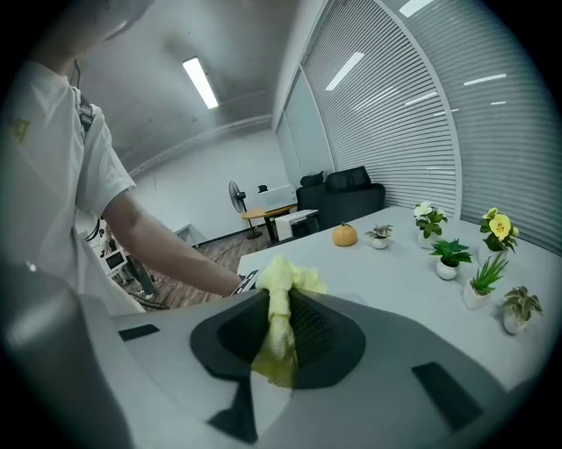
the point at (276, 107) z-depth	231 cm
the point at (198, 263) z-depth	20 cm
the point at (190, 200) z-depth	330 cm
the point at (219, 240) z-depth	361 cm
